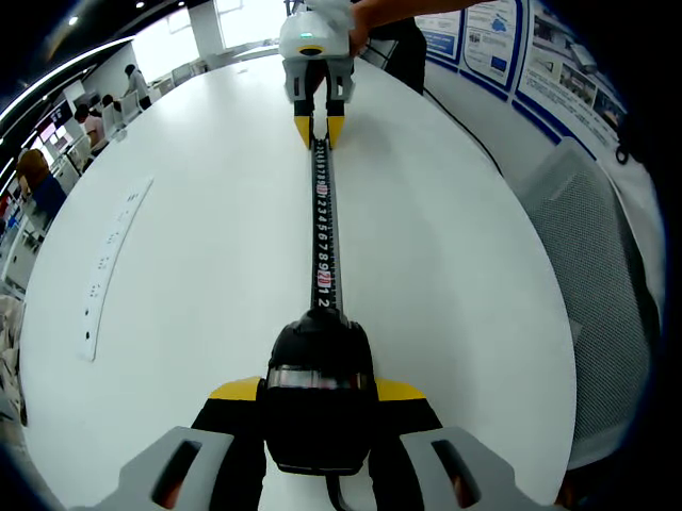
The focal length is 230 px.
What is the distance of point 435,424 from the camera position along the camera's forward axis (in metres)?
0.06

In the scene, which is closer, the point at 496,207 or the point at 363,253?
the point at 363,253

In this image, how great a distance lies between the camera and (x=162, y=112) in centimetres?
52.2

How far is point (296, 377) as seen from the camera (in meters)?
0.07

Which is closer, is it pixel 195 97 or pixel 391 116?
pixel 391 116

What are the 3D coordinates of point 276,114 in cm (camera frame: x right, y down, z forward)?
(-9.7, -29.5, 35.1)

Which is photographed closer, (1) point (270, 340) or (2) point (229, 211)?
(1) point (270, 340)

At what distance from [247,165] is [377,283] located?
22.6 centimetres

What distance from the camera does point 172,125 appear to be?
1.337 feet

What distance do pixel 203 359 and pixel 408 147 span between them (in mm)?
359

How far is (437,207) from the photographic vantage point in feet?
0.73

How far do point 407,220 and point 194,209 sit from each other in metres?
0.24

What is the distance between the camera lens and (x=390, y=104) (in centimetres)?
37.8

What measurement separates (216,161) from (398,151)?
26.2cm

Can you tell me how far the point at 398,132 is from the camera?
1.009 ft

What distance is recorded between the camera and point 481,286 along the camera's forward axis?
17.8 cm

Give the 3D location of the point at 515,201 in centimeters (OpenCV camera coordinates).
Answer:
(27.8, -10.0, 23.8)
